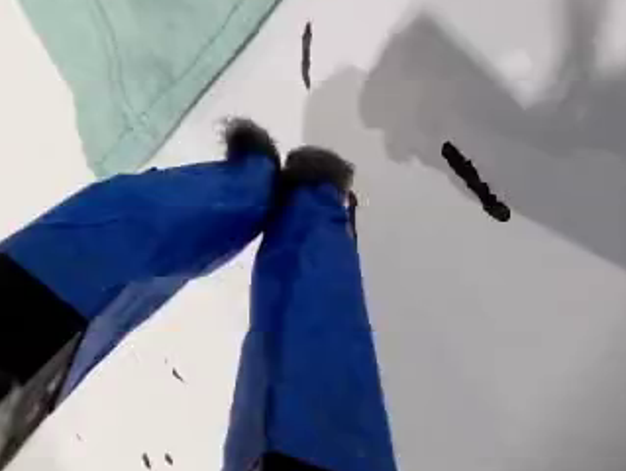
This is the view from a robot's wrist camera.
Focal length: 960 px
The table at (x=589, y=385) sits 17.5 centimetres from the camera.
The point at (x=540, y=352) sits 18.0 centimetres from the camera.
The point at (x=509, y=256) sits 18.0 centimetres from the camera.
